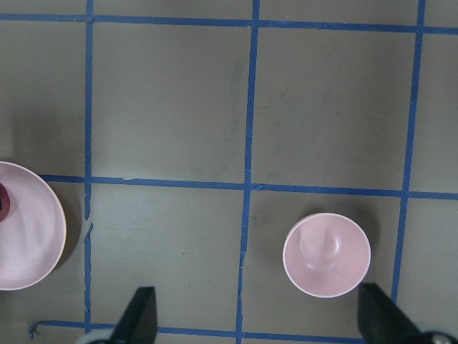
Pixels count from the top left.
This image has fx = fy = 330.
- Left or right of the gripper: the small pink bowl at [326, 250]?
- Right
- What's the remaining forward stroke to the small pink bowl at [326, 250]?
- 342 mm
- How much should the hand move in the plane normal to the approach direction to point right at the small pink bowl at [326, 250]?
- Right 132 mm; down 97 mm
